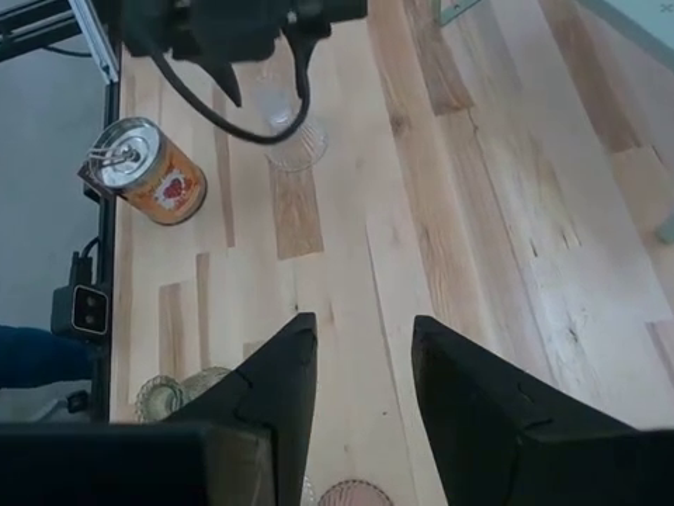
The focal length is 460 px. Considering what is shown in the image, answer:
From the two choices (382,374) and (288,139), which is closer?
(382,374)

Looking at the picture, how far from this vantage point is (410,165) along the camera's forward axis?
447 millimetres

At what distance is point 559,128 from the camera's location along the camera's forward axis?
428 mm

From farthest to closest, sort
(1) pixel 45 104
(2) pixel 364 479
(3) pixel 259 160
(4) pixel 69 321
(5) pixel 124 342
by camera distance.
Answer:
(1) pixel 45 104 → (3) pixel 259 160 → (5) pixel 124 342 → (4) pixel 69 321 → (2) pixel 364 479

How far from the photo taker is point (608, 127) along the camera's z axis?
16.45 inches

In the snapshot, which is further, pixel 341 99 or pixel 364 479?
pixel 341 99

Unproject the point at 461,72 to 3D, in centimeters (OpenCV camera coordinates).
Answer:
(12.8, -18.6, 47.2)

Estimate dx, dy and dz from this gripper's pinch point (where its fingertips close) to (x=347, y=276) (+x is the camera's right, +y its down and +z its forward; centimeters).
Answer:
(0.2, 0.2, 31.2)

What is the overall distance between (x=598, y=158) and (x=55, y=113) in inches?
82.96

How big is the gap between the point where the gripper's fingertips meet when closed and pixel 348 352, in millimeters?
296

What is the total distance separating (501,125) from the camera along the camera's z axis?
0.441 metres

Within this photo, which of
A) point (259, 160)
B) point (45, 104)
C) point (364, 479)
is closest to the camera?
point (364, 479)

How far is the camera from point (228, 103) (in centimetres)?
52.5

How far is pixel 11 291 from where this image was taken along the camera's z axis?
1.593 metres

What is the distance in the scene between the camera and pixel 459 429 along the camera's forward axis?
0.255ft

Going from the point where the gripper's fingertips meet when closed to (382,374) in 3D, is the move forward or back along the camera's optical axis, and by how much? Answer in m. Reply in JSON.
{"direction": "forward", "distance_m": 0.276}

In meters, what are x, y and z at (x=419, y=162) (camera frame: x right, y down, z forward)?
(0.080, -0.088, 0.446)

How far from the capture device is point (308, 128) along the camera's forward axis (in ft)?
1.605

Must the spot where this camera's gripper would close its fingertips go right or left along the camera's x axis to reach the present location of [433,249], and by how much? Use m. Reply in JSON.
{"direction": "right", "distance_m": 0.079}

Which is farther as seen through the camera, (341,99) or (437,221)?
(341,99)

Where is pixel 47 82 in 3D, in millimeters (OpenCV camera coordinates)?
(-1284, -756, 1964)

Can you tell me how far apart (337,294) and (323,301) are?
0.014 meters

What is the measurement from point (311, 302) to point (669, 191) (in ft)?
1.048

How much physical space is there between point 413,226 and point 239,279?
17.5cm

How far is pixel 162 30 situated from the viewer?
0.334 meters

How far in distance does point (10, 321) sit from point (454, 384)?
188.7cm

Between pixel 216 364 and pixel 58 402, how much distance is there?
49.70 inches
